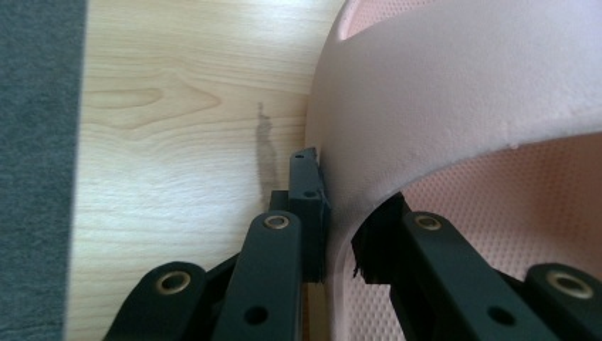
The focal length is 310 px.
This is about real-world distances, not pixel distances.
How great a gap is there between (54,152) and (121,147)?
2.502ft

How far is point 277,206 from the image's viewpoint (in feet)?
0.28

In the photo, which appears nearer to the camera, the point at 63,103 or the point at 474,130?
the point at 474,130

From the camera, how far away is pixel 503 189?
0.541ft

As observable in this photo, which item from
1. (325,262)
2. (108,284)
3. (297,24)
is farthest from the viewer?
(297,24)

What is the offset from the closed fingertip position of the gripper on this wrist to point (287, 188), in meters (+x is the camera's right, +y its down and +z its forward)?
(-0.016, 0.002, 0.030)

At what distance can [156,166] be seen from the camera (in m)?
0.13

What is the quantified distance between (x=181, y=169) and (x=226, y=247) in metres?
0.04

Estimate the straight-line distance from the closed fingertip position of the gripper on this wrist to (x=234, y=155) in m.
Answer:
0.05

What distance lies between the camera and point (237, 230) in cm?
12.9

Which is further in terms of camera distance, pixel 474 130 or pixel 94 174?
pixel 94 174

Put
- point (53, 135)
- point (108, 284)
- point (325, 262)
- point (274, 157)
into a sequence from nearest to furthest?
point (325, 262) → point (108, 284) → point (274, 157) → point (53, 135)

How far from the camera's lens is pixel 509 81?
2.34 inches

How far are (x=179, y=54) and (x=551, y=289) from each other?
6.11 inches

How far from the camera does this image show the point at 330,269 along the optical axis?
0.268 feet

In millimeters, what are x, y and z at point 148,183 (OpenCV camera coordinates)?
(-61, 6, 123)

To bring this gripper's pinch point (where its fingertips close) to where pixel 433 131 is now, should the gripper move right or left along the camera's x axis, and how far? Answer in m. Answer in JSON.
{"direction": "right", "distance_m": 0.017}

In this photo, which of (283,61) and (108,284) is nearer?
(108,284)

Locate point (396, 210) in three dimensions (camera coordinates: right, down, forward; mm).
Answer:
(25, 11, 79)

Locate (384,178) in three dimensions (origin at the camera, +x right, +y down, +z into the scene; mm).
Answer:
(19, 2, 70)

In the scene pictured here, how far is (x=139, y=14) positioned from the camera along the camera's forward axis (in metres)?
0.14

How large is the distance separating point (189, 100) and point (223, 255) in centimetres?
7.0

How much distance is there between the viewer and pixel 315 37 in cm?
17.6

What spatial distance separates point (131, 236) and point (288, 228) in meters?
0.08

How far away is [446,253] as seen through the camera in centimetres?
6.2

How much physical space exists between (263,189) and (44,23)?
3.237 feet

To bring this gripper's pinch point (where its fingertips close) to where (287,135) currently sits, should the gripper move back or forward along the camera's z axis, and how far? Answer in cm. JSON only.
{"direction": "forward", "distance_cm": 3.8}
